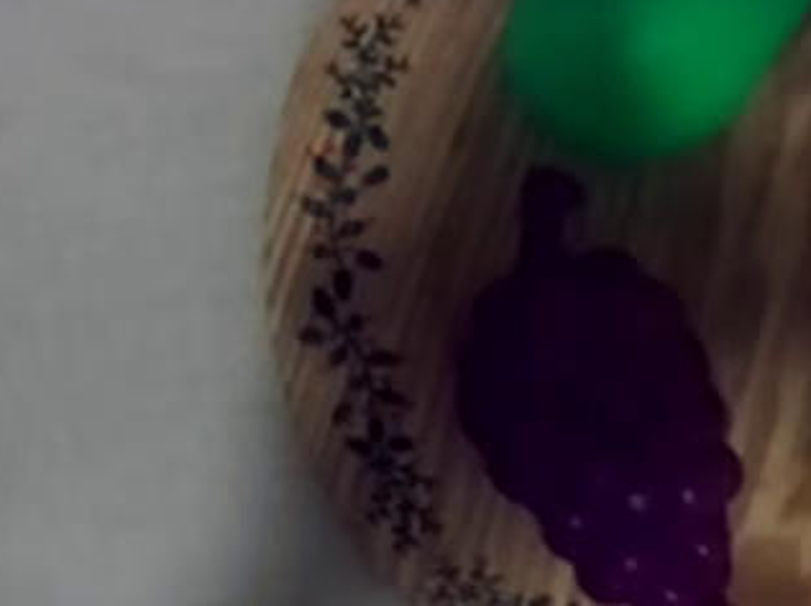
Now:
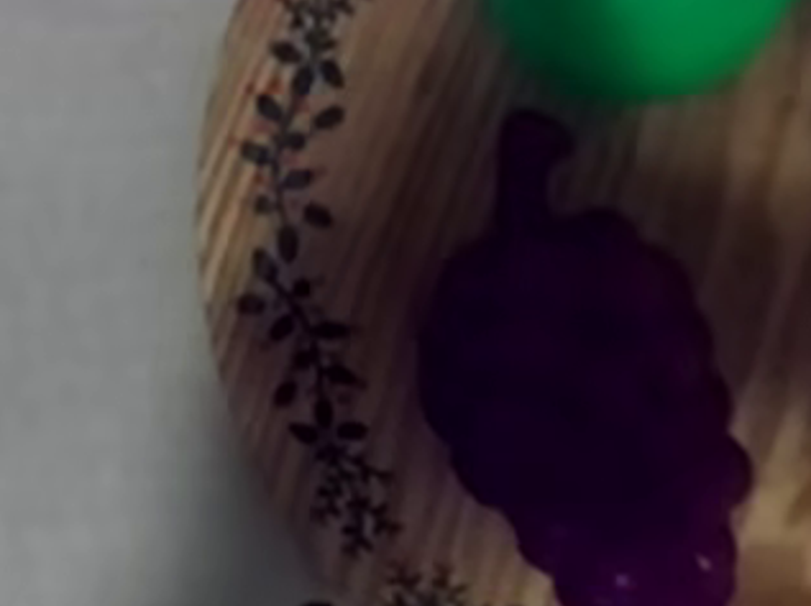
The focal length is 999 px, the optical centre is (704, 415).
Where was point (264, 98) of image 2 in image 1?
[320, 159]
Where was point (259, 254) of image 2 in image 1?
[318, 293]
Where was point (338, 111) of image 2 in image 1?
[384, 170]
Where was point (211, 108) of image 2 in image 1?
[274, 167]
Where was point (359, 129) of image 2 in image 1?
[402, 185]
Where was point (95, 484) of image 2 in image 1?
[173, 493]
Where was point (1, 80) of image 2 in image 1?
[83, 142]
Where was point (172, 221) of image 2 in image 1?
[240, 264]
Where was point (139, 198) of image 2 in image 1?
[210, 245]
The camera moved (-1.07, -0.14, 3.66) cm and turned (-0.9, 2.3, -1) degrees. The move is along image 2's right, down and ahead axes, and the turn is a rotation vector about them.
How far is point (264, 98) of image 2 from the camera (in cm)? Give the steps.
Same point in image 1: (320, 159)
Lens distortion: too large to triangulate
Depth ≈ 20.1 cm
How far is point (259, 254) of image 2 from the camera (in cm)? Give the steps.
Same point in image 1: (318, 293)
Lens distortion: too large to triangulate
Depth ≈ 20.9 cm
